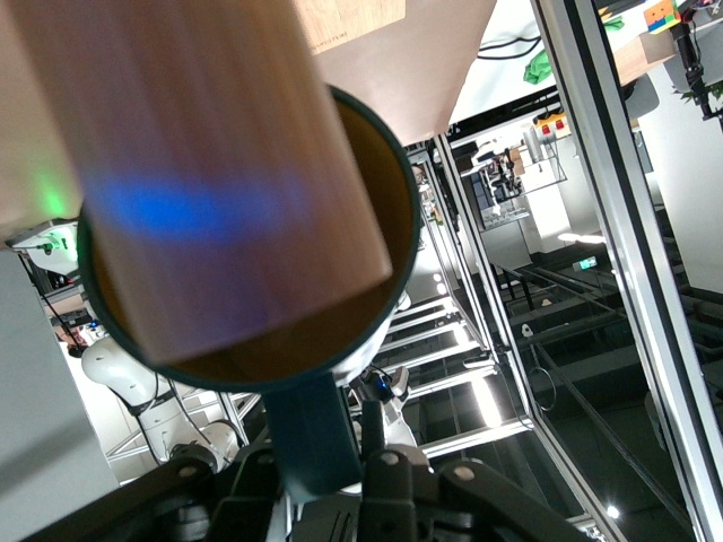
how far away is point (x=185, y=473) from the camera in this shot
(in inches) The camera is 4.2in from point (x=185, y=473).
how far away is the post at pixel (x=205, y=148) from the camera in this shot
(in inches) The camera is 3.1in from the post at pixel (x=205, y=148).
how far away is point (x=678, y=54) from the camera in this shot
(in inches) The camera is 50.6in from point (x=678, y=54).
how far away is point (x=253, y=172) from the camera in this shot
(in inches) The camera is 3.1in from point (x=253, y=172).
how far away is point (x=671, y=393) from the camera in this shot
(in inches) The camera is 18.1in from point (x=671, y=393).
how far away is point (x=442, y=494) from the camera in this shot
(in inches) The camera is 4.3in from point (x=442, y=494).
